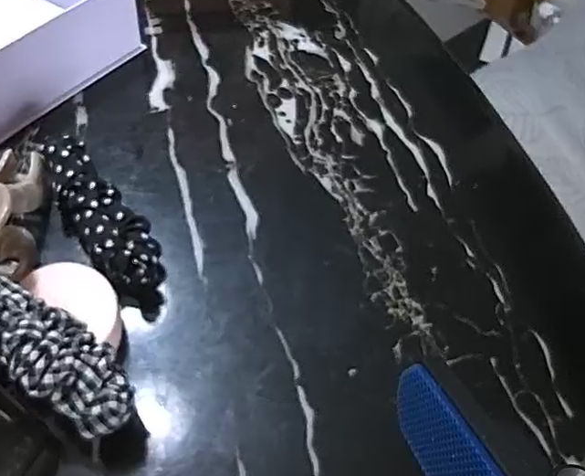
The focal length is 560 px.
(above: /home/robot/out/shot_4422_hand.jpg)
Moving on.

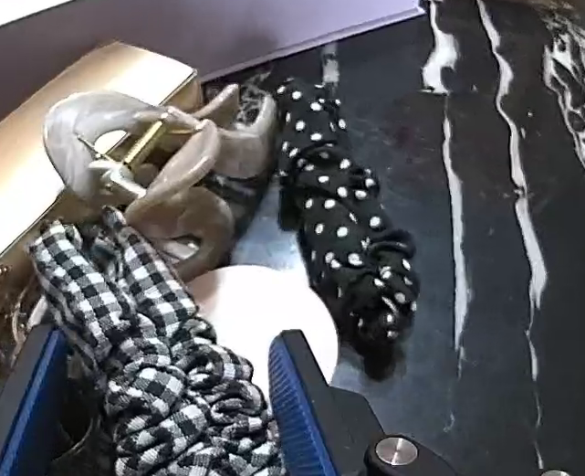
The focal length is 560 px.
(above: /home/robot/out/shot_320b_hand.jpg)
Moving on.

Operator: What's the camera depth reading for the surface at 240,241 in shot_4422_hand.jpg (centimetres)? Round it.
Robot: 27 centimeters
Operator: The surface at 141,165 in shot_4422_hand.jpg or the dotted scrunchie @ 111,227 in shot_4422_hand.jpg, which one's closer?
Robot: the dotted scrunchie @ 111,227 in shot_4422_hand.jpg
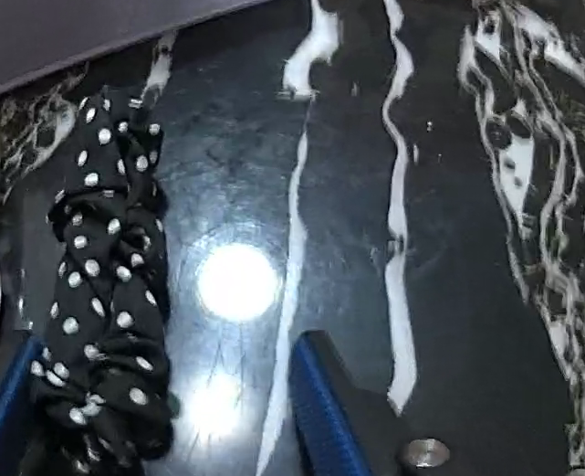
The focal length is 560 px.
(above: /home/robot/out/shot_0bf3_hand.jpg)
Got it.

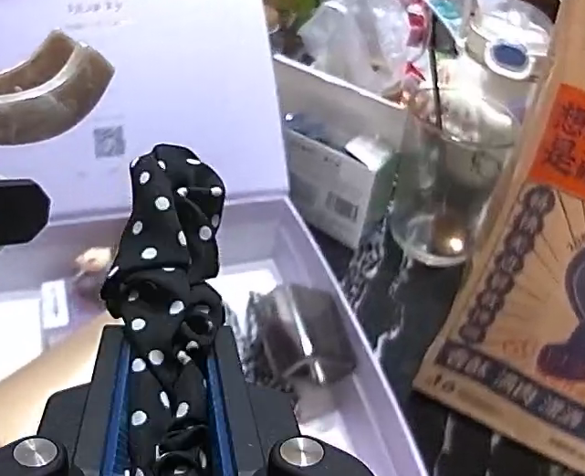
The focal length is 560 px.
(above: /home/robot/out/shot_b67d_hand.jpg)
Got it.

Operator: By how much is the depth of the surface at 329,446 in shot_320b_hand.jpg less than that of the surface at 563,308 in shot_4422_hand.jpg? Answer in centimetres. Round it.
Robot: 18 centimeters
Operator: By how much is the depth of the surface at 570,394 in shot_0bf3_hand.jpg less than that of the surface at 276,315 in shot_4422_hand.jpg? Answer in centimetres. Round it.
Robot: 12 centimeters
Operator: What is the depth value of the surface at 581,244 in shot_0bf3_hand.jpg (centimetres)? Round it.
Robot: 16 centimeters
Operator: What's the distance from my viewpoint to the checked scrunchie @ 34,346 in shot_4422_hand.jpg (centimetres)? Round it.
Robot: 18 centimeters
